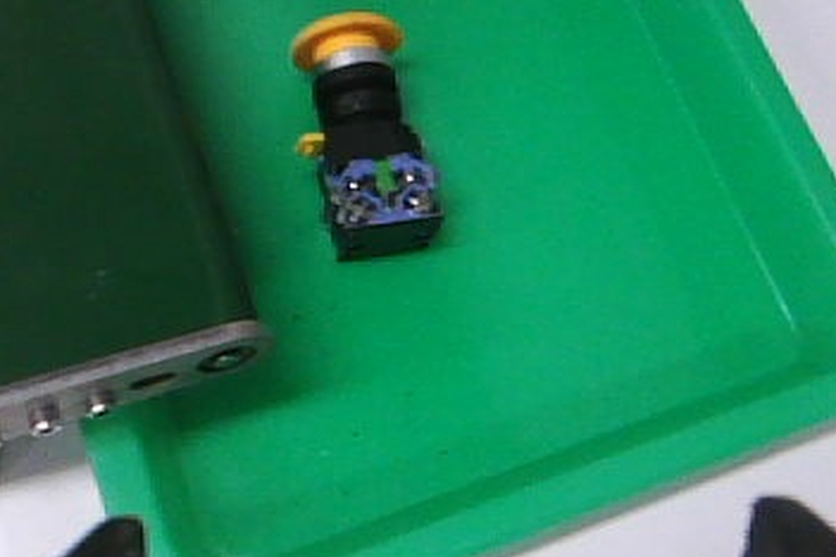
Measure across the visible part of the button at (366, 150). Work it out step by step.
Actual size ≈ 8.1 cm
Edges: (331, 15), (393, 255)
Apparent size = √((393 - 331)² + (255 - 15)²) = 248 px
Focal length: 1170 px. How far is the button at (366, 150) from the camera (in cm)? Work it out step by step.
Depth = focal length × actual size / apparent size = 1170 × 8.1 / 248 = 38.2 cm
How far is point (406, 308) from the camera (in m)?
0.39
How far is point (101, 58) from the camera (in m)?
0.33
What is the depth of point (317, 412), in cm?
36.7
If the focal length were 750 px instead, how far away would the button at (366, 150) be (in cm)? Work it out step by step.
Depth = focal length × actual size / apparent size = 750 × 8.1 / 248 = 24.5 cm
